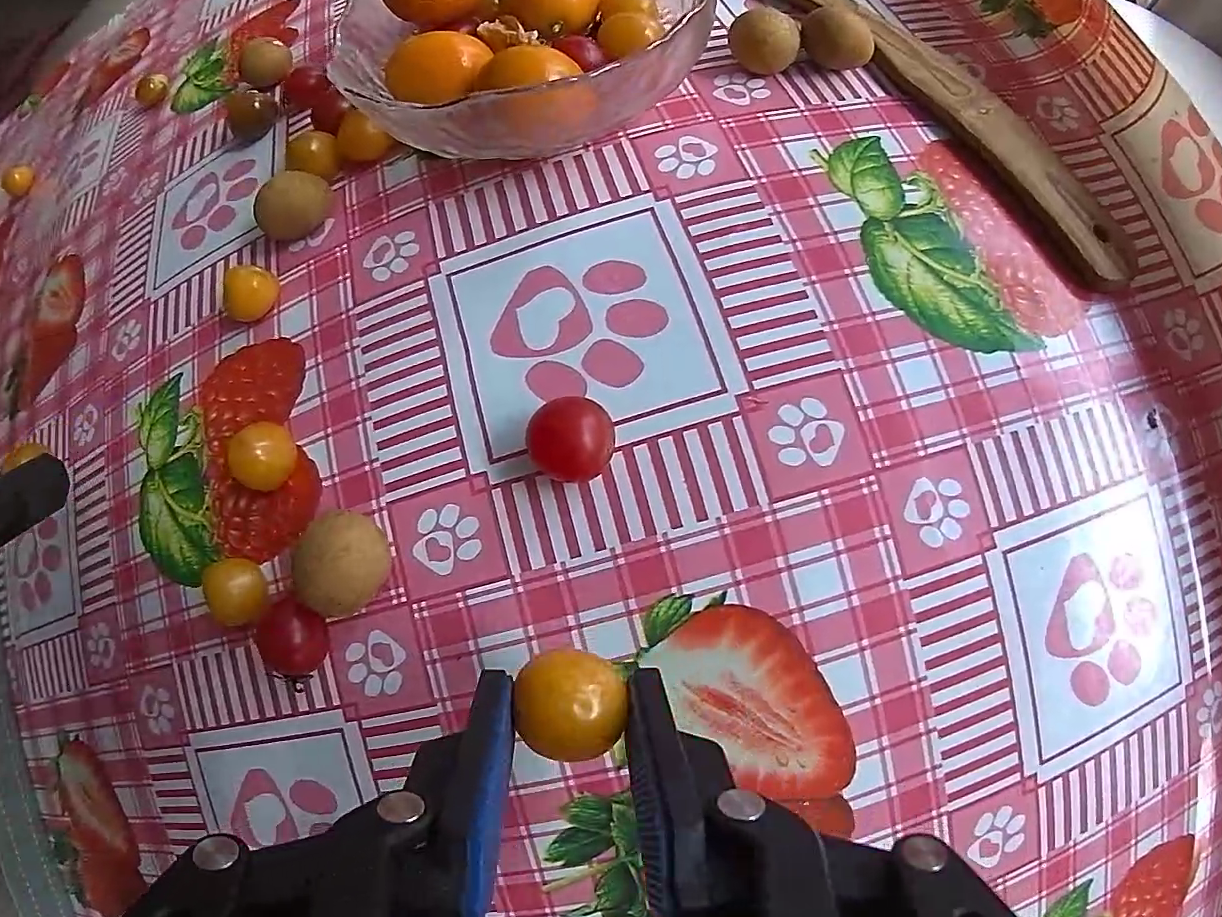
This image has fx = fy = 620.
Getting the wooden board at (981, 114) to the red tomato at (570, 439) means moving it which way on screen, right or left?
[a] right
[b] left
[b] left
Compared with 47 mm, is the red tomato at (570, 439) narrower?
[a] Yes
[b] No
[a] Yes
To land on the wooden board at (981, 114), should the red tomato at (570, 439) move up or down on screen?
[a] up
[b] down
[a] up
